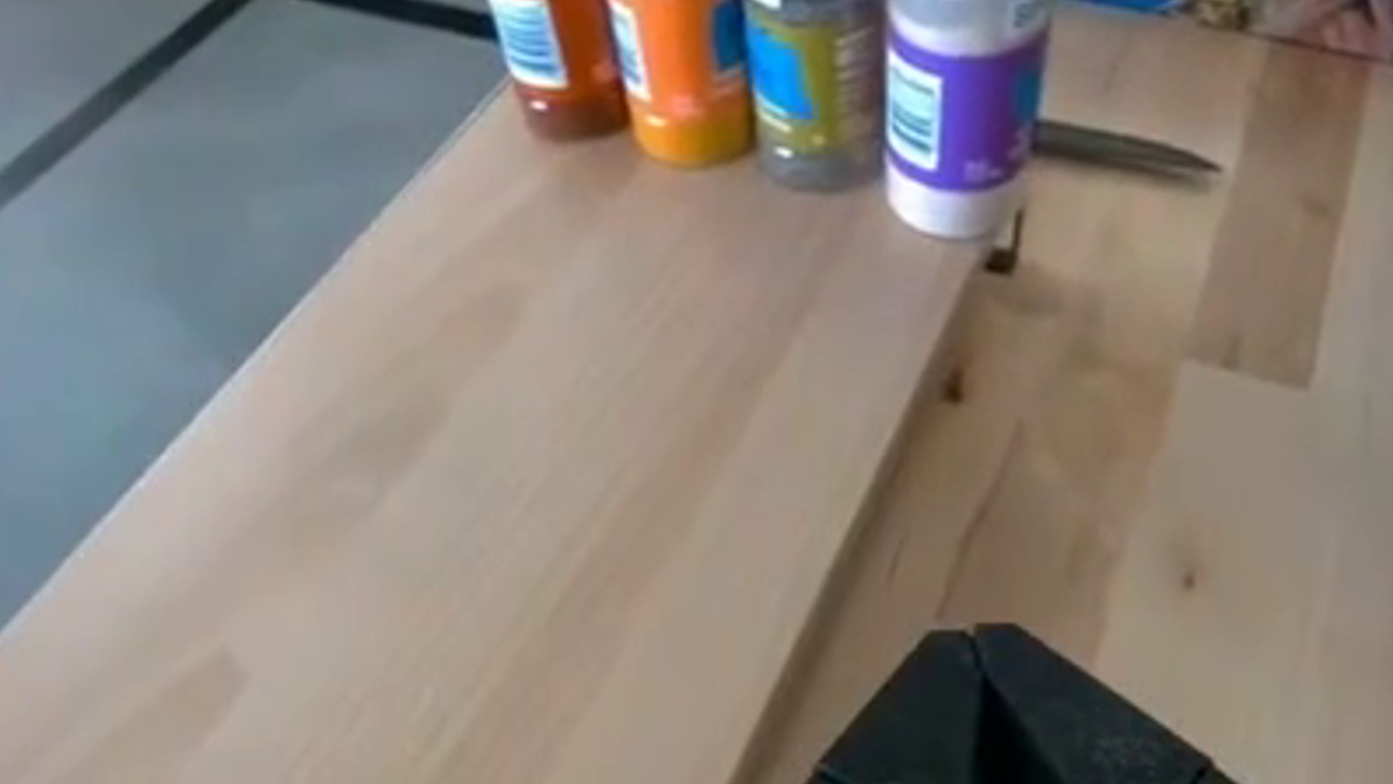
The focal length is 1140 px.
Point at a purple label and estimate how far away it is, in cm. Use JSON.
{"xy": [960, 99], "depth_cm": 32.6}
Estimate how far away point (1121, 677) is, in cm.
32.4
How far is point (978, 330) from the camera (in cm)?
40.5
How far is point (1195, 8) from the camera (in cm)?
50.7
